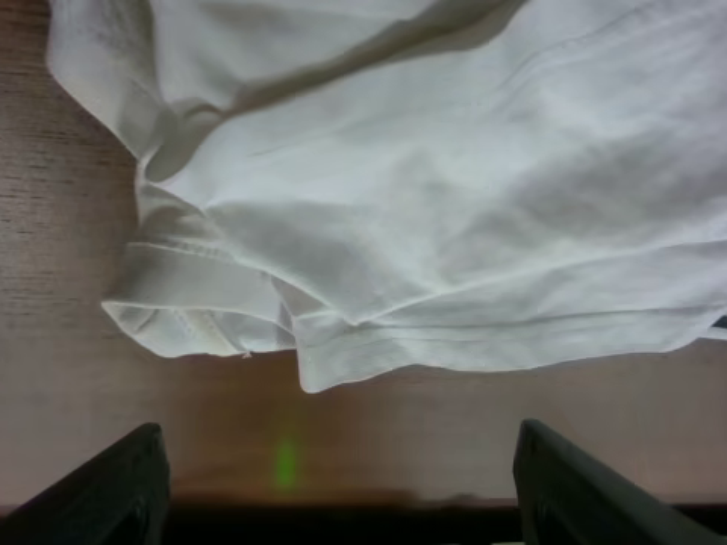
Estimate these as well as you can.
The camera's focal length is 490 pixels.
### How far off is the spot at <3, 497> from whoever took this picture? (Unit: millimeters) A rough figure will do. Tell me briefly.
Its depth is about 280 mm.

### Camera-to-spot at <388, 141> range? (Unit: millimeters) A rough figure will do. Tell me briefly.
Somewhere near 144 mm.

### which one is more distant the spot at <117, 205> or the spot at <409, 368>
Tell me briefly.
the spot at <409, 368>

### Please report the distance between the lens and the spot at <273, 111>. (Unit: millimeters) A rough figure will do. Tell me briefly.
136 mm.

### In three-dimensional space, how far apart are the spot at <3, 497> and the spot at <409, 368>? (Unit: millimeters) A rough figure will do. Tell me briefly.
Estimated: 257 mm.

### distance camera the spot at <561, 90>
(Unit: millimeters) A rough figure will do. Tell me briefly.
Somewhere near 139 mm.

